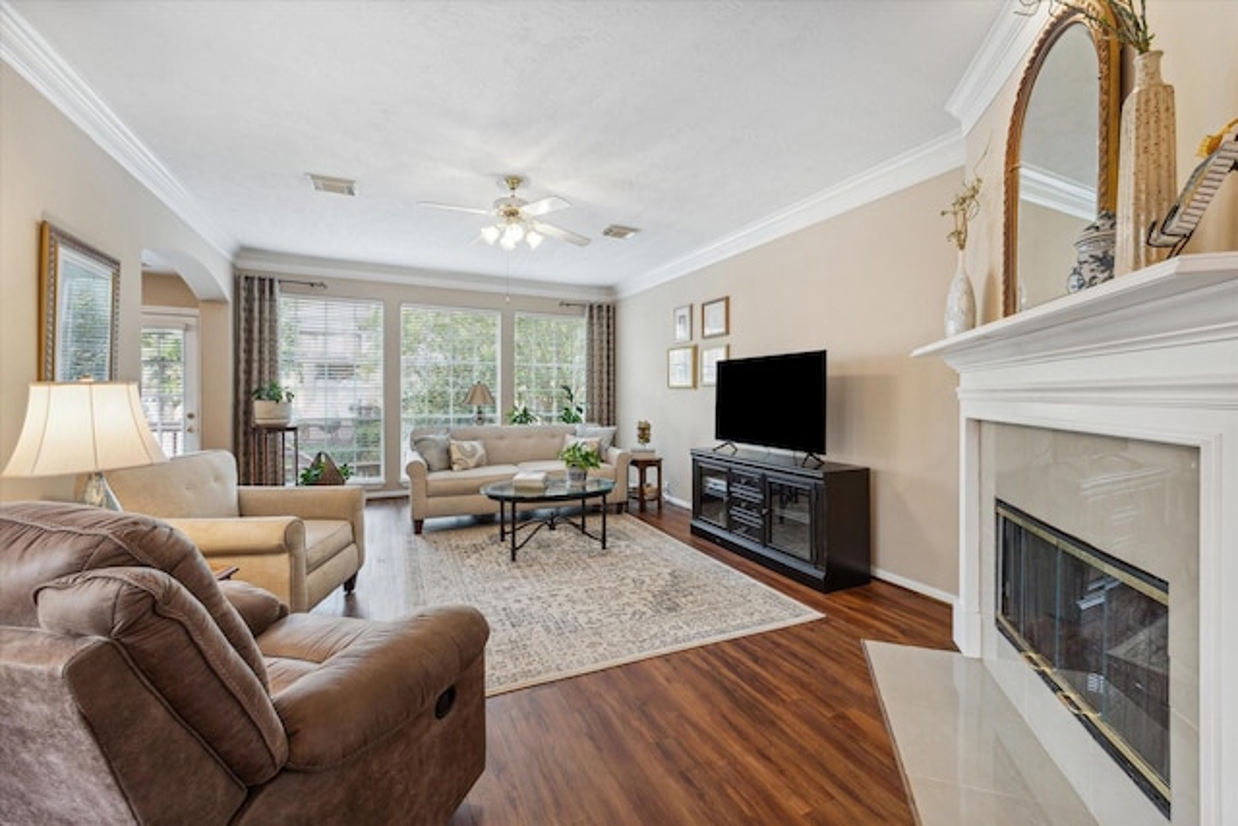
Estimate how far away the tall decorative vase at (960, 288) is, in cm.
221.3
